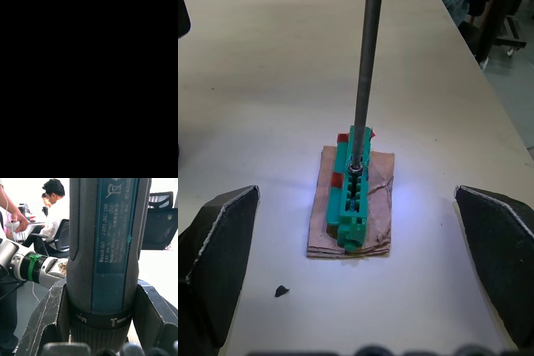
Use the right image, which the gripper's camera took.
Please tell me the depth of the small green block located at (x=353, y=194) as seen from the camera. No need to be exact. I'd estimate 9 cm.
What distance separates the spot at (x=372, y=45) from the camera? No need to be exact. Roughly 7 cm from the viewpoint.
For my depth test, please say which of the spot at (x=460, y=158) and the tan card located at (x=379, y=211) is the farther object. I think the spot at (x=460, y=158).
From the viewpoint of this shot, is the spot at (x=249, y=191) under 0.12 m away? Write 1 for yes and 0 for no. 1
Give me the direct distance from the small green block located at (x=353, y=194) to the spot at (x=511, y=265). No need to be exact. Somewhere around 5 cm.
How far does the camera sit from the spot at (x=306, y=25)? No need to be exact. About 22 cm.
